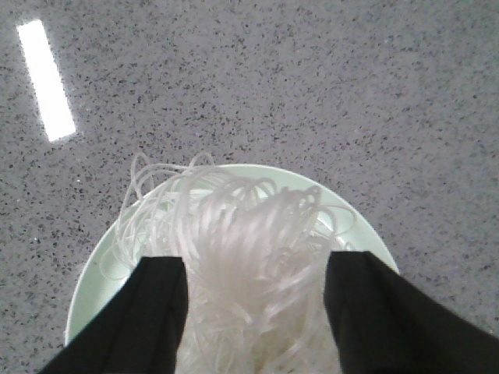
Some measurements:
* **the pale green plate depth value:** 21.8 centimetres
